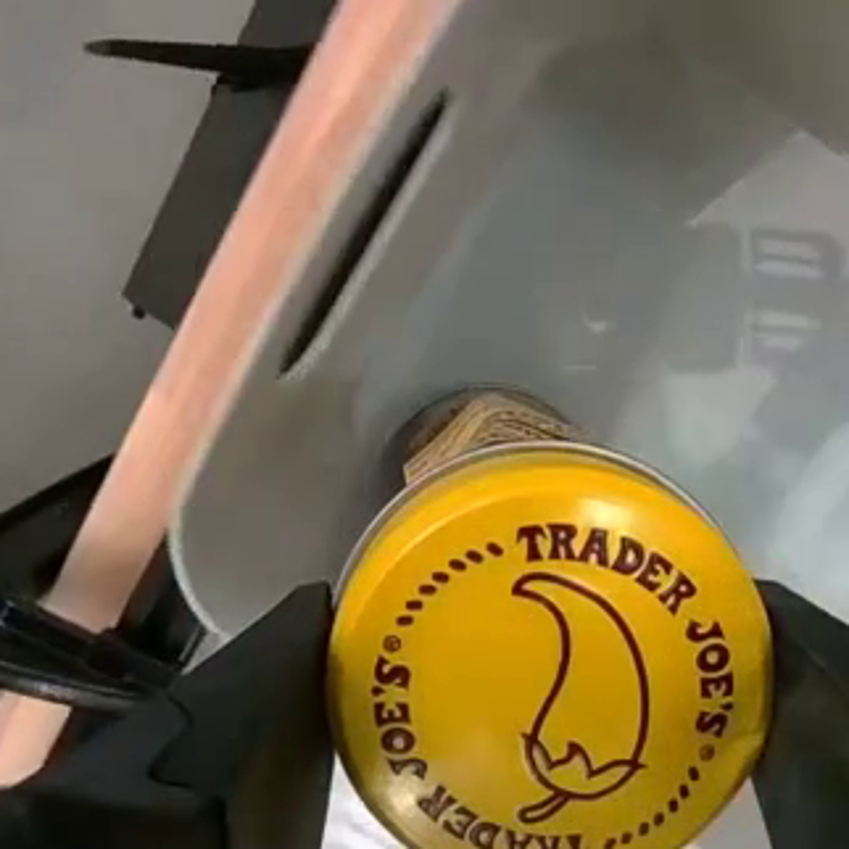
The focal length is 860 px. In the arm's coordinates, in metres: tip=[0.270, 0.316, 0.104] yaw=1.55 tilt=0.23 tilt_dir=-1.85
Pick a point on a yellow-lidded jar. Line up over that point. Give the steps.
Yellow-lidded jar: at (552, 692)
Where the gripper would land: (532, 631)
Error right in the image ≈ 0.006 m
Error up in the image ≈ 0.006 m (measured in the arm's xy plane; from this camera angle, the point appears below the landing spot)
Image right, in the arm's axes = (cos(yaw), sin(yaw)) = (cos(1.55), sin(1.55)) = (0.021, 1.000)
Image up, in the arm's axes = (-sin(yaw), cos(yaw)) = (-1.000, 0.021)
Move = error right × image right + error up × image up = 0.006 × (0.021, 1.000) + 0.006 × (-1.000, 0.021) = (-0.006, 0.006) m
New position = tip + move = (0.270, 0.316) + (-0.006, 0.006) = (0.264, 0.322) m
Length of the move = √((-0.006)² + 0.006²) = 0.008 m
Already lined up (within 0.02 m)? 0.008 < 0.02, so yes
